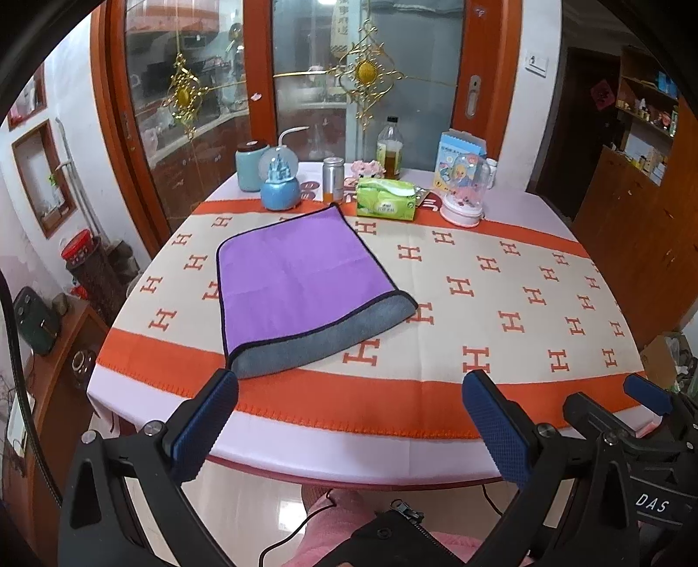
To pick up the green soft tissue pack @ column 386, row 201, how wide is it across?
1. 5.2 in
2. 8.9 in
1
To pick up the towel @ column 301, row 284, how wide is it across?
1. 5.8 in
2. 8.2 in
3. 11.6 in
3
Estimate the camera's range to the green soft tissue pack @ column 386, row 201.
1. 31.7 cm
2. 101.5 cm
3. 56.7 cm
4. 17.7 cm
3
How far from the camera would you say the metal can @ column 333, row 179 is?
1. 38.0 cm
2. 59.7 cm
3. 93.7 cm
2
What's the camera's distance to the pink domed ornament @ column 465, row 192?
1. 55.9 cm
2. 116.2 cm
1
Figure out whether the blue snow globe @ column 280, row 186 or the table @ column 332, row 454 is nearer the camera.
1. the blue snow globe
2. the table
2
